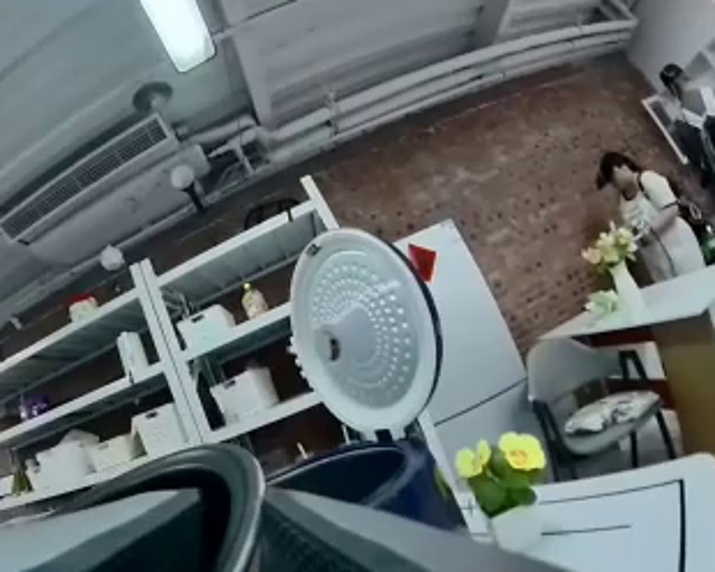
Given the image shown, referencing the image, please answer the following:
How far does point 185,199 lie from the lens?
7.074 feet

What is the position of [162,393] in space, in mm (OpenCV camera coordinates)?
(-1229, 701, 1932)

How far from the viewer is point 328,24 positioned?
1.908 m

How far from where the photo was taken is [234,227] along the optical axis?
7.456 ft

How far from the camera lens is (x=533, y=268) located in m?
2.447

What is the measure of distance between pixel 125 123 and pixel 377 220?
1.691 metres

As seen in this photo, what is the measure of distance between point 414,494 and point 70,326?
1.945m

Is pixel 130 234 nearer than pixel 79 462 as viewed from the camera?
No

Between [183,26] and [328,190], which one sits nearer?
[183,26]

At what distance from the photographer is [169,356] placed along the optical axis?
144.4cm

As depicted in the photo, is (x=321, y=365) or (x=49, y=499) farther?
(x=49, y=499)

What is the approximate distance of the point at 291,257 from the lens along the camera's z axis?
7.235 ft

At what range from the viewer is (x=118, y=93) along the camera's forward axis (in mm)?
1272

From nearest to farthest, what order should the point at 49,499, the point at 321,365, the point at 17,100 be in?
the point at 321,365, the point at 17,100, the point at 49,499

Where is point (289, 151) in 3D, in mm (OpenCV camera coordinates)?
(-398, -876, 2178)

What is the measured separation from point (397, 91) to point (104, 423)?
300.8 cm

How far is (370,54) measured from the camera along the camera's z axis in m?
2.329

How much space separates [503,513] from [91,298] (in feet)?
6.816

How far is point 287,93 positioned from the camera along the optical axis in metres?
2.248

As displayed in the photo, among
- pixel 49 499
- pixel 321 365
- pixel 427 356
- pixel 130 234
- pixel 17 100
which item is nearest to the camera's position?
pixel 427 356

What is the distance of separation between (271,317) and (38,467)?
5.689 ft

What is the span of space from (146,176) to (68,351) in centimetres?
124.0

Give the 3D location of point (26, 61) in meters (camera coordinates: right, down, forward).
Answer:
(-1.366, -1.113, 0.969)
